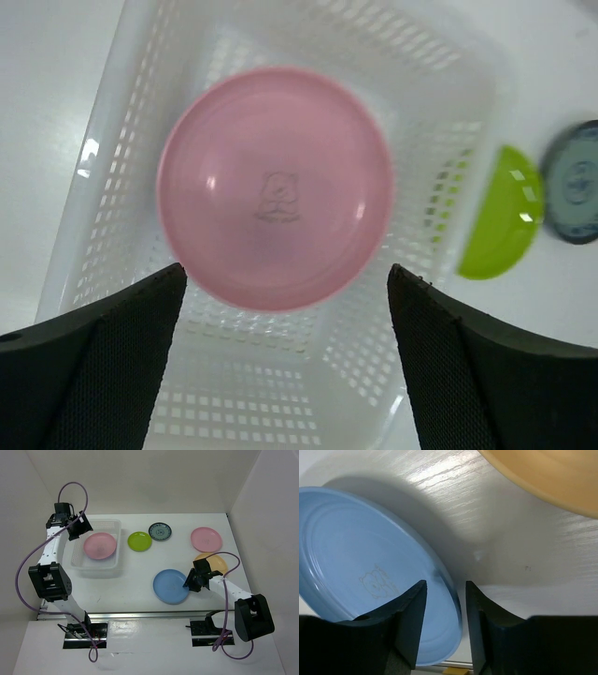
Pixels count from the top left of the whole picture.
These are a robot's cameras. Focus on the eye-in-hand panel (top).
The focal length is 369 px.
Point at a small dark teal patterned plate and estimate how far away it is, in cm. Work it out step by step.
Pixel: (575, 183)
Edge pixels: (569, 128), (569, 242)
Span in pixels = 242 - 128 = 114 px
True span: about 13.8 cm
Depth = focal length * true span / span in pixels = 369 * 13.8 / 114 = 44.7 cm
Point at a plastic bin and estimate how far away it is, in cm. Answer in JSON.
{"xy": [439, 122], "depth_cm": 31.2}
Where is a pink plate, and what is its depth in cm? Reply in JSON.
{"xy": [276, 187], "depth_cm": 29.6}
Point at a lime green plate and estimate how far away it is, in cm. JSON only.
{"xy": [500, 220], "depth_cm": 41.9}
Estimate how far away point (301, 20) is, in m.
0.272
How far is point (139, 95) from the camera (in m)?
0.212
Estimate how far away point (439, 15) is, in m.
0.242
